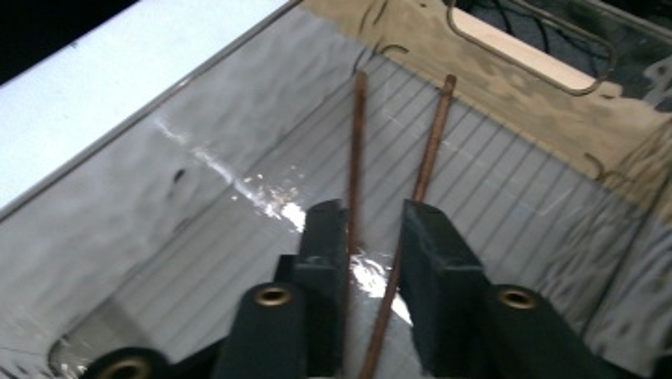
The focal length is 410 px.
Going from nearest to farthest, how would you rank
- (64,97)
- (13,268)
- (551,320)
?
(551,320) < (13,268) < (64,97)

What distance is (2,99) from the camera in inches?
9.54

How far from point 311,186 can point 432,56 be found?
111 mm

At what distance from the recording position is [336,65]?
231 millimetres

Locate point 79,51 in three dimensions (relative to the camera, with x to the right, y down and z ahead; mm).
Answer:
(-167, -90, 262)

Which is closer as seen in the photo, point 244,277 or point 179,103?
point 179,103

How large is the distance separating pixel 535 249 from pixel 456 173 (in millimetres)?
54

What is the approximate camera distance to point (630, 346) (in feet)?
0.363

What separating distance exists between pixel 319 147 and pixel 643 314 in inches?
6.15

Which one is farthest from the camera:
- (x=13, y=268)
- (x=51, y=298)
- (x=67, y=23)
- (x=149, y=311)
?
(x=67, y=23)

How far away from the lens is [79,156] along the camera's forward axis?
0.438ft

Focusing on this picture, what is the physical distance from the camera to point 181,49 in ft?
0.862

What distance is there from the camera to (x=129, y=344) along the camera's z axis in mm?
174

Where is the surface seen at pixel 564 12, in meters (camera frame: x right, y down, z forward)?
(0.102, -0.079, 0.183)

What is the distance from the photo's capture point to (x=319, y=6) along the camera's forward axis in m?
0.190

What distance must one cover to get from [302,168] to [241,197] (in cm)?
3.6

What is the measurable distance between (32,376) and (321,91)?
186mm

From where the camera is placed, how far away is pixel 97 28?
0.273m

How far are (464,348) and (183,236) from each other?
0.517 ft

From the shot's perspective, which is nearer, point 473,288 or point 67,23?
point 473,288

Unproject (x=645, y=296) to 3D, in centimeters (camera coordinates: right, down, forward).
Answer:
(10.8, 3.7, 14.0)

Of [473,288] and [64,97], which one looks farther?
[64,97]

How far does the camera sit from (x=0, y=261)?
0.427ft
